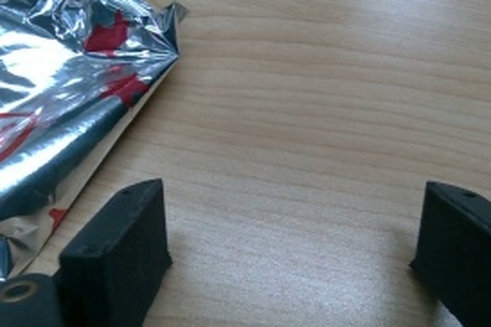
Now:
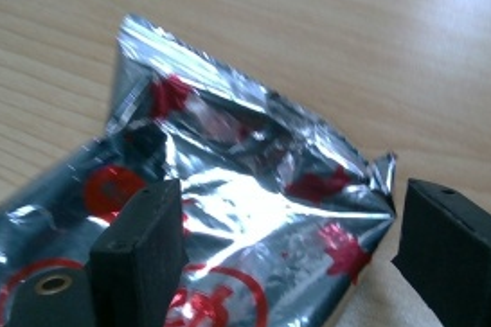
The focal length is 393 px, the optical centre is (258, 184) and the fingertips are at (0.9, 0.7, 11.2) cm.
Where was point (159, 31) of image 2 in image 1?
out of view
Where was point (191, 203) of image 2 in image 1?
out of view
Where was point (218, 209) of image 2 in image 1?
[17, 68]
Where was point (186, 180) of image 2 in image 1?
out of view
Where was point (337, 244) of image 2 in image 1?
[118, 79]
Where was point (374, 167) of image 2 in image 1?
[159, 13]
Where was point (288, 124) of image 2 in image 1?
out of view
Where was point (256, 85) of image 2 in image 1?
out of view
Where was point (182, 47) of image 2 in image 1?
out of view
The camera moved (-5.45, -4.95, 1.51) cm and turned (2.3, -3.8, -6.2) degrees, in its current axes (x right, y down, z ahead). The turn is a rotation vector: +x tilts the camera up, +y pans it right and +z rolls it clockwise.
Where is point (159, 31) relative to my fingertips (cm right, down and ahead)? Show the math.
Same point in image 1: out of view, so can't triangulate
Depth by eye ~ 12.6 cm
Right of the camera = (x - centre x) * depth / focal length = (159 - 258) * 12.6 / 393 = -3.2 cm
Down from the camera = (y - centre y) * depth / focal length = (31 - 184) * 12.6 / 393 = -4.9 cm
From the fingertips = (right, down, depth) - fingertips = (-3.2, -4.9, 12.6) - (0.9, 0.7, 11.2) = (-4.1, -5.6, 1.4) cm
Would the fingertips close on that exact spot? no
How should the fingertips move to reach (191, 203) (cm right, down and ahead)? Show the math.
Same point in image 1: out of view, so can't triangulate
Depth by eye ~ 11.9 cm
Right of the camera = (x - centre x) * depth / focal length = (191 - 258) * 11.9 / 393 = -2.0 cm
Down from the camera = (y - centre y) * depth / focal length = (203 - 184) * 11.9 / 393 = 0.6 cm
From the fingertips = (right, down, depth) - fingertips = (-2.0, 0.6, 11.9) - (0.9, 0.7, 11.2) = (-2.9, -0.1, 0.7) cm
Would the fingertips close on that exact spot? maybe
